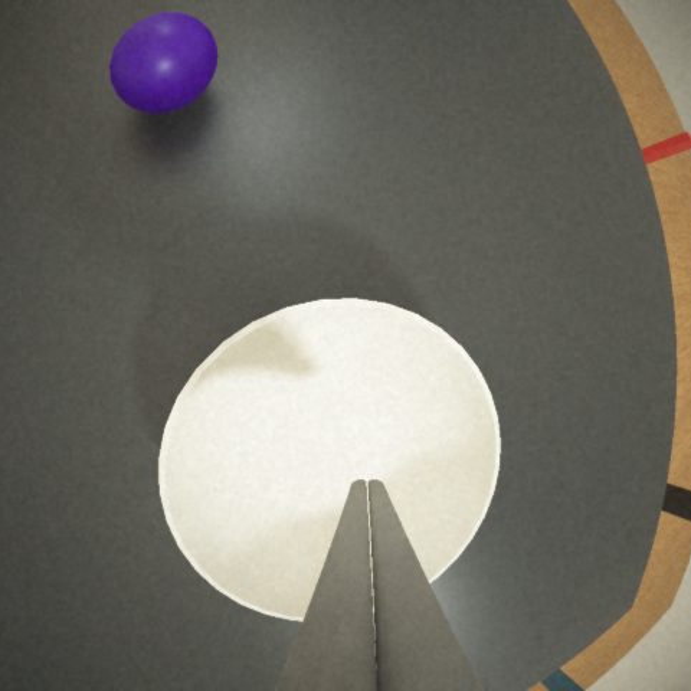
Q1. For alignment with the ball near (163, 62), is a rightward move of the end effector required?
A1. nope

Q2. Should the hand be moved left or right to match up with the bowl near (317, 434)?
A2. Going by the photo, left.

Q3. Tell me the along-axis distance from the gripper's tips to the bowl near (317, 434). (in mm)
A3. Estimated 46 mm.

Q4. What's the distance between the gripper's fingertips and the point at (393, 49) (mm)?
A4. Around 311 mm, I'd say.

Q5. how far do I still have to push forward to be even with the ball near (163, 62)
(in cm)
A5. Approx. 3.4 cm.

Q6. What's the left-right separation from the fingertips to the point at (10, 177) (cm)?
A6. From here, 24.2 cm to the left.

